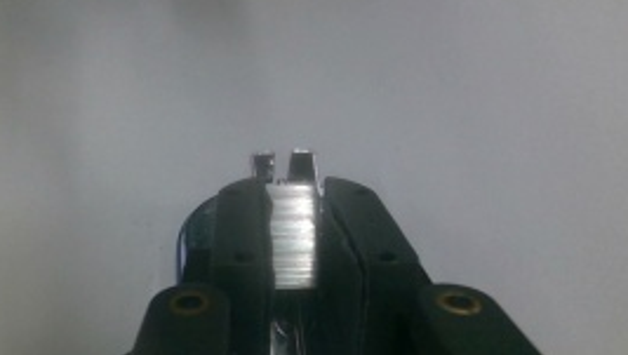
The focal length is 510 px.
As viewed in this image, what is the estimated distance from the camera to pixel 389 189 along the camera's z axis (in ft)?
0.538

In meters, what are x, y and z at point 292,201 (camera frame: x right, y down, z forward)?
(-0.004, 0.004, 0.097)

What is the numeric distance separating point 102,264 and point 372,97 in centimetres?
10.5

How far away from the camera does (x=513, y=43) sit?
201mm

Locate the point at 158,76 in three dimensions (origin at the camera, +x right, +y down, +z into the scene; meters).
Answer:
(-0.056, -0.037, 0.180)

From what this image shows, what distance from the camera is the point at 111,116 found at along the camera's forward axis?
169mm

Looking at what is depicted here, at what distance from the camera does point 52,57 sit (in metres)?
0.180

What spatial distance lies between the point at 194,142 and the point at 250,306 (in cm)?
10.3

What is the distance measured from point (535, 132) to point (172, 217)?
12.2cm

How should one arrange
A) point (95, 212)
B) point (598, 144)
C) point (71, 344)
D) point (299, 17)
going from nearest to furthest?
point (71, 344) → point (95, 212) → point (598, 144) → point (299, 17)

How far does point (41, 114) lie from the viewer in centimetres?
16.7

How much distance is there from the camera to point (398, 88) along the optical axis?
18.5 centimetres

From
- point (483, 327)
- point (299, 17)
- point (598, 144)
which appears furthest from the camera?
point (299, 17)

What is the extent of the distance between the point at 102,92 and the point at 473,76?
0.433 ft

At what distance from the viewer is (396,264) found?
0.074 meters

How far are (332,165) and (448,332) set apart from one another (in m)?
0.106

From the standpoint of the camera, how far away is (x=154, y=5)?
0.197 metres

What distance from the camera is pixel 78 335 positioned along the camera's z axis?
0.131 meters

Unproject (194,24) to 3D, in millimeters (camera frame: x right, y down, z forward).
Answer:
(-46, -59, 194)

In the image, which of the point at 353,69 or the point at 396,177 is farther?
the point at 353,69

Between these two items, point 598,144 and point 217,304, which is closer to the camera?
point 217,304

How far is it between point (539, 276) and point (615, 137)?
0.199ft
